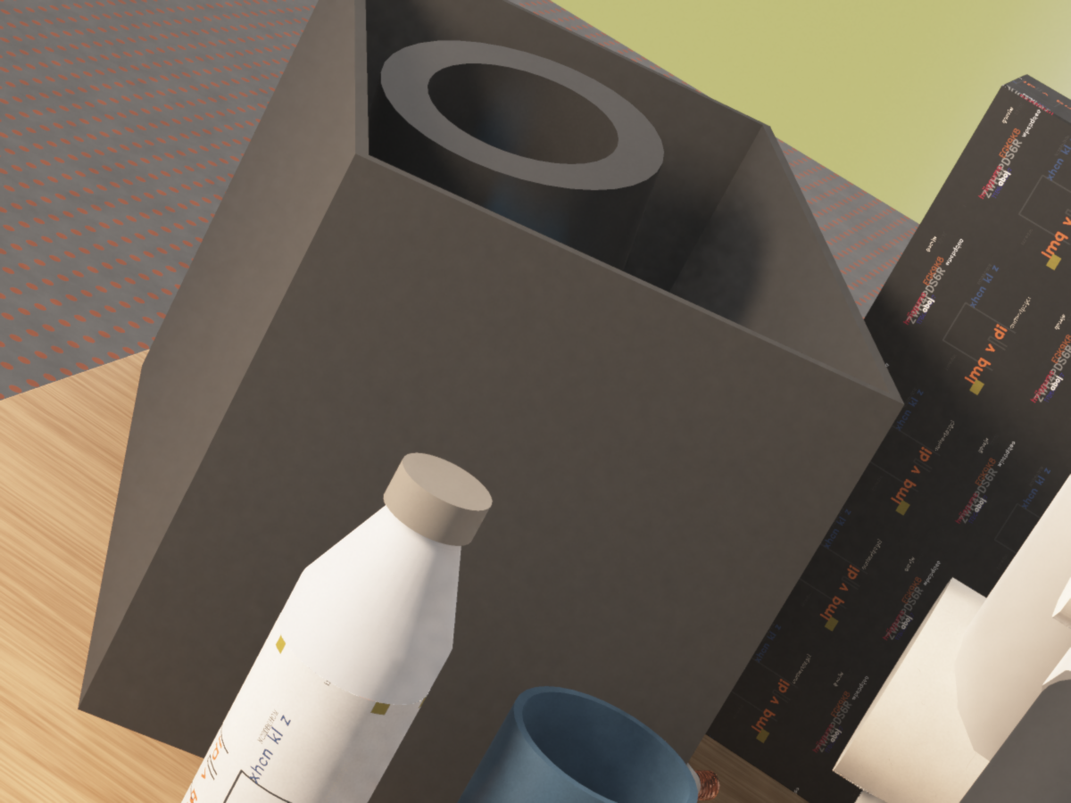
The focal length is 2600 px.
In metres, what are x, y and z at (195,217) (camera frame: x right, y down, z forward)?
(-0.446, -0.242, 3.417)

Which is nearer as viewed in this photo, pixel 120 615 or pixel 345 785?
pixel 345 785

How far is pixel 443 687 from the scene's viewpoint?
0.890 meters

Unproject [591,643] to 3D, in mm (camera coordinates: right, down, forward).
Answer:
(19, 83, 887)

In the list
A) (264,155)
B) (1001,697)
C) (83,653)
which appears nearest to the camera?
(1001,697)

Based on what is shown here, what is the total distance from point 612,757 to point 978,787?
20.8 centimetres

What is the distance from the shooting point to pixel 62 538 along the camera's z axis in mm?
984

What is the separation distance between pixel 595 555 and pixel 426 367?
9.0cm

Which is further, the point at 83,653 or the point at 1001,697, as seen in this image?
the point at 83,653

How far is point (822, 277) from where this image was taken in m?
0.972

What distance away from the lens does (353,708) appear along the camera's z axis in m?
0.780

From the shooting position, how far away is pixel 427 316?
0.835 m

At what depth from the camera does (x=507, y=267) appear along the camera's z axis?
0.830 m

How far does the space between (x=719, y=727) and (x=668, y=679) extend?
212mm

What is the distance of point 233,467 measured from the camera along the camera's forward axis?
852mm

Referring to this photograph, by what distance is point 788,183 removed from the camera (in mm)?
1059

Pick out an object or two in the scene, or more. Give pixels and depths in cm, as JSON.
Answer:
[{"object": "bottle", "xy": [351, 650], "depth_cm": 77.4}]

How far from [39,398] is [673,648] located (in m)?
0.328
